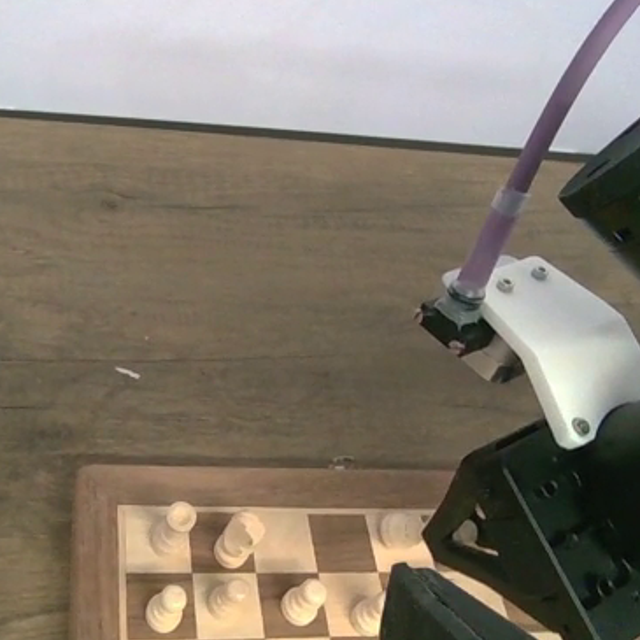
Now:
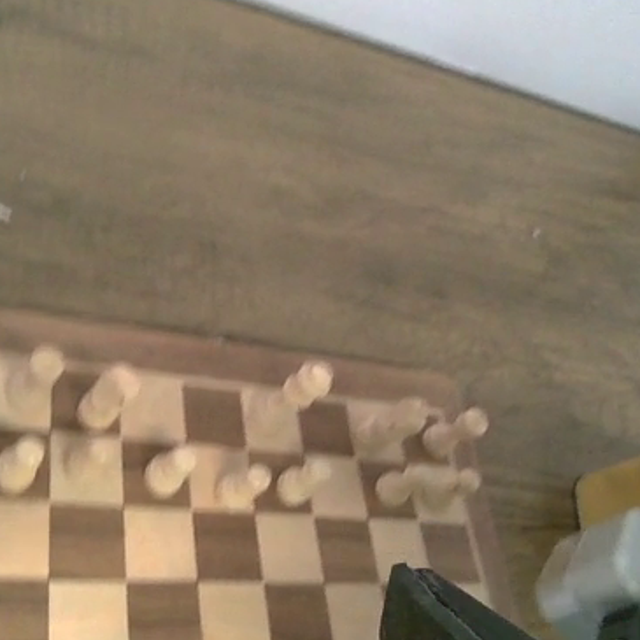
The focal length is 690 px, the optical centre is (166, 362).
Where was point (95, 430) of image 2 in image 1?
[231, 569]
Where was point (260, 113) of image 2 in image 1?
[355, 240]
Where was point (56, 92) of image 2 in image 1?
[168, 258]
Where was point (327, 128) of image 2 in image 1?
[423, 241]
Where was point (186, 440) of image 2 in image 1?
[317, 570]
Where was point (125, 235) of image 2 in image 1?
[242, 378]
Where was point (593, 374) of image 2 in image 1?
out of view
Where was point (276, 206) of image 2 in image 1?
[381, 326]
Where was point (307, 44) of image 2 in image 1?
[394, 165]
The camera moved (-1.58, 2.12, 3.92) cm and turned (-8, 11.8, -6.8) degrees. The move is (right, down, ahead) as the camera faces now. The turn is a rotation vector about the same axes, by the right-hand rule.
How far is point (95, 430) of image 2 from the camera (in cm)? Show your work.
Match in image 1: (231, 569)
Lens distortion: small
With the camera's turn undone = (231, 569) rotated by (8, -11.8, 6.8) degrees = (70, 466)
Parallax in y = 466 − 430 = 36 px
Pixels from centre = 466 − 362 = 104 px
Depth = (focal length × move down − pixels from centre × move ahead) ÷ parallax = (690 × 2.12 − 104 × 3.92) ÷ 36 = (1462.8 − 407.68) ÷ 36 = 1055.12 ÷ 36 = 29.3 cm
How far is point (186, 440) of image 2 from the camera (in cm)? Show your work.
Match in image 1: (317, 570)
Lens distortion: small
With the camera's turn undone = (317, 570) rotated by (8, -11.8, 6.8) degrees = (152, 473)
Parallax in x = 152 − 186 = -34 px
Pixels from centre = 152 − 166 = -14 px
Depth = (focal length × move right − pixels from centre × move ahead) ÷ parallax = (690 × (-1.58) − (-14) × 3.92) ÷ (-34) = (-1090.2 − (-54.88)) ÷ (-34) = -1035.32 ÷ (-34) = 30.5 cm
